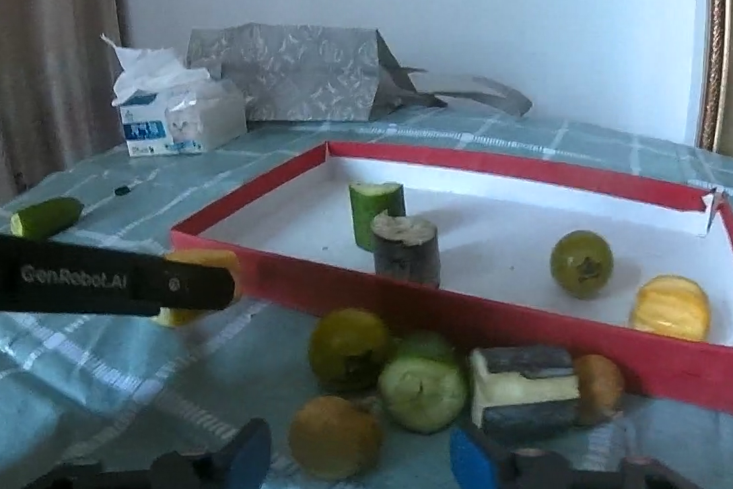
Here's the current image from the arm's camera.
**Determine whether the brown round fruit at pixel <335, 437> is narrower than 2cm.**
no

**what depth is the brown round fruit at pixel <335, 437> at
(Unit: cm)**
Looks like 16.2cm.

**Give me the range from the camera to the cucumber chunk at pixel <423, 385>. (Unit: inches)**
The camera is 6.9in from the cucumber chunk at pixel <423, 385>.

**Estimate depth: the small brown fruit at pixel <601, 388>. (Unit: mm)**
It's roughly 170mm from the lens.

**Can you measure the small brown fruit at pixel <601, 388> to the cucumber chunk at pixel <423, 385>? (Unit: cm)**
Around 6.8cm, point to point.

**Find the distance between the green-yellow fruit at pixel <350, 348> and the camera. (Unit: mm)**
About 193mm.

